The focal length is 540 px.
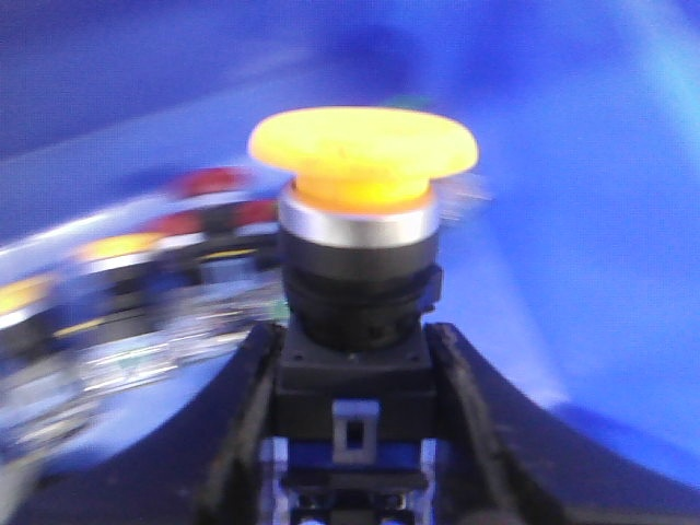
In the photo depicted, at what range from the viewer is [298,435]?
7.8cm

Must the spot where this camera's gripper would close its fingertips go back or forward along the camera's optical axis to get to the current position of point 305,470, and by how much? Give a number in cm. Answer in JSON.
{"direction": "back", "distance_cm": 2.6}

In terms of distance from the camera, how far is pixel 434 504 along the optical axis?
6.9 cm

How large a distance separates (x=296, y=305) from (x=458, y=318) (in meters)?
0.255

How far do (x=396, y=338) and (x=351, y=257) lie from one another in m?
0.019

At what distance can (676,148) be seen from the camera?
0.195m

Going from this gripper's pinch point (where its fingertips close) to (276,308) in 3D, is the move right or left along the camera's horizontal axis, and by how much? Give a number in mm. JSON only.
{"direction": "left", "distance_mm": 36}

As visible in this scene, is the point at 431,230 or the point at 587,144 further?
the point at 587,144

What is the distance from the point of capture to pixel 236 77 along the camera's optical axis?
0.307 m

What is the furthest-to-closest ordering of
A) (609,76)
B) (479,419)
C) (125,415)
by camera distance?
(125,415)
(609,76)
(479,419)

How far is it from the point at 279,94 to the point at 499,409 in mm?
266

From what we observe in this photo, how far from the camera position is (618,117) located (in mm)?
208

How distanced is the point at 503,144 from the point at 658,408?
0.139 m

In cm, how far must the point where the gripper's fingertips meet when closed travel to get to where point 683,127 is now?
15.9

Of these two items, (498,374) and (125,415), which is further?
(125,415)

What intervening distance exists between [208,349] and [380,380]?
0.183 meters

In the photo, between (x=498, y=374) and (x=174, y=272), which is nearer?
(x=498, y=374)

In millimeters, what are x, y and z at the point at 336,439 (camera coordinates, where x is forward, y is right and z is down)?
(93, -2, 34)

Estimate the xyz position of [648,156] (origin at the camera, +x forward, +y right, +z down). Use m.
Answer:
(0.202, 0.110, -0.031)

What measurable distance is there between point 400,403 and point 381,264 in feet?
0.079

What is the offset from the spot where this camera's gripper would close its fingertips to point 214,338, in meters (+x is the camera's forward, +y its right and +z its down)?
(0.141, -0.064, 0.014)

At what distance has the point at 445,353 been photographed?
0.097 metres

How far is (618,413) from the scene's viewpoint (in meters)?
0.269

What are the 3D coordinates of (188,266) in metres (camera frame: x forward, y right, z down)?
(0.264, -0.079, 0.013)

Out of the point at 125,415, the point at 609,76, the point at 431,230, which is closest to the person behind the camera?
the point at 431,230

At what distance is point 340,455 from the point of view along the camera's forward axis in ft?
0.307

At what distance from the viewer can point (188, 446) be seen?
68 mm
